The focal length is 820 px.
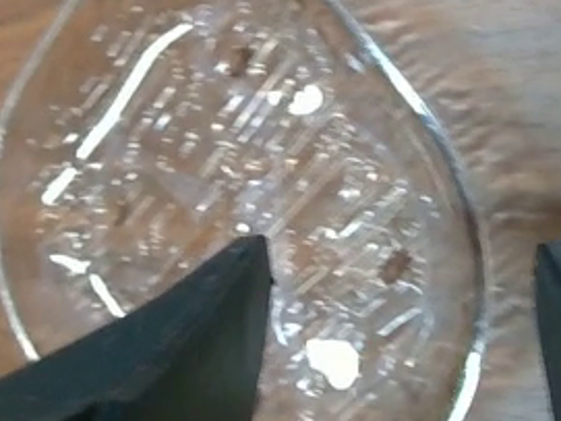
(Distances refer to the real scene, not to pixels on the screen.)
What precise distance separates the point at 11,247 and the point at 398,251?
0.143m

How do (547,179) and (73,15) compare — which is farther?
(73,15)

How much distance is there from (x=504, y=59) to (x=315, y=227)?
0.064m

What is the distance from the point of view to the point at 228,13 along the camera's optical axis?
210mm

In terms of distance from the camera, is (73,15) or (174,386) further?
(73,15)

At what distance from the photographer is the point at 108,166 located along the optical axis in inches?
9.67

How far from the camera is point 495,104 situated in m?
0.171

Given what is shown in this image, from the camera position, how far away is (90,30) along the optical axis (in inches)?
9.49

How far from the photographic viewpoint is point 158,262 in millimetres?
240

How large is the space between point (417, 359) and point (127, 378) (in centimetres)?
11.8

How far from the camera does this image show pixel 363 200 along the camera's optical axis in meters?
0.195

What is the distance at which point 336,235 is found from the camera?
0.661 feet

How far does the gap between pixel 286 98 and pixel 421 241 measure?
4.9 centimetres

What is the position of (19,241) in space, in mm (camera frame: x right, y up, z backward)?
(-82, -9, -276)

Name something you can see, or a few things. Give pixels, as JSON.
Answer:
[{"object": "glass plate", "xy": [183, 162]}]

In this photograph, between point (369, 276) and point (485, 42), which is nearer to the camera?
point (485, 42)

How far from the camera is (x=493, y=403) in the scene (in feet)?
0.603

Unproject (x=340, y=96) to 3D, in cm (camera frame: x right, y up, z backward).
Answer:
(1.5, 2.7, -19.4)
